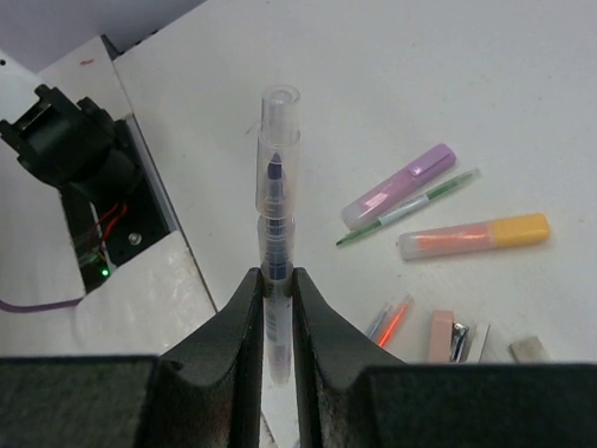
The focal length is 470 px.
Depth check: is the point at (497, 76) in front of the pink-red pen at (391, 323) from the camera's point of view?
No.

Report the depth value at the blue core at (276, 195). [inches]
That's 4.7 inches.

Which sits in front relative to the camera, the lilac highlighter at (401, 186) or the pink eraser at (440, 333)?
The pink eraser is closer.

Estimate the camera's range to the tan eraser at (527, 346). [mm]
Maybe 347 millimeters.

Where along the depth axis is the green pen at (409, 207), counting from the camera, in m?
Somewhere near 0.427 meters.

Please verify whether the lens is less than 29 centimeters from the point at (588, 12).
No.

